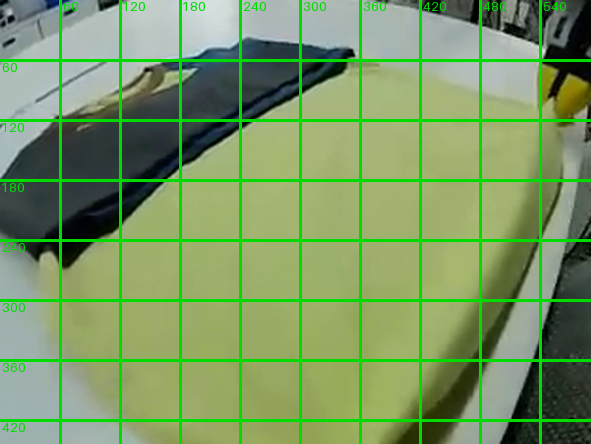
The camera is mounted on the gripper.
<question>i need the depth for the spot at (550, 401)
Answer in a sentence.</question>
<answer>Along the camera's viewing axis, the spot at (550, 401) is 5.1 inches out.</answer>
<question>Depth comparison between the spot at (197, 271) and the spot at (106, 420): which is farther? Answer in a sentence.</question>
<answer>For the spot at (197, 271) versus the spot at (106, 420), the deeper object is the spot at (197, 271).</answer>
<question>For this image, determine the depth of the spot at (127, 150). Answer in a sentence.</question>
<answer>The camera sees the spot at (127, 150) at a depth of 10.3 inches.</answer>
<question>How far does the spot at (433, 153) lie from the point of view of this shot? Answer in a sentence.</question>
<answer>The camera's distance to the spot at (433, 153) comes out to 9.4 inches.</answer>
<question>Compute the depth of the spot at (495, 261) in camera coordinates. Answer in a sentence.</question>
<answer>The spot at (495, 261) appears at a camera distance of 6.7 inches.</answer>
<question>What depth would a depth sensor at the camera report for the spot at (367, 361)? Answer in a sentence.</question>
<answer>The camera sees the spot at (367, 361) at a depth of 5.6 inches.</answer>
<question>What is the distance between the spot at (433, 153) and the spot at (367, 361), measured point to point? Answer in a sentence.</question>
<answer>The Euclidean distance from the spot at (433, 153) to the spot at (367, 361) measures 5.9 inches.</answer>
